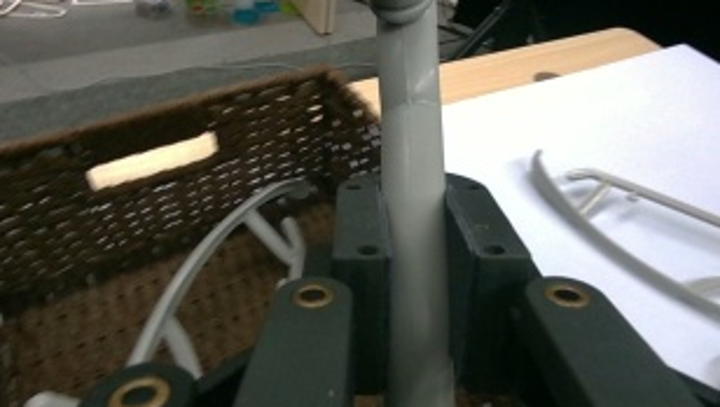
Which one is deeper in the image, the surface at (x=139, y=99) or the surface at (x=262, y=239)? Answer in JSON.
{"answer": "surface at (x=139, y=99)"}

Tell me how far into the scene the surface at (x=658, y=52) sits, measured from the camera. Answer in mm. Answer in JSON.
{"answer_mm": 681}

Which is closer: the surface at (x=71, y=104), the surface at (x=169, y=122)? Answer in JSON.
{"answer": "surface at (x=169, y=122)"}

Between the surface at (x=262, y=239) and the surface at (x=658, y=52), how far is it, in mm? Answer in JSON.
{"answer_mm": 620}

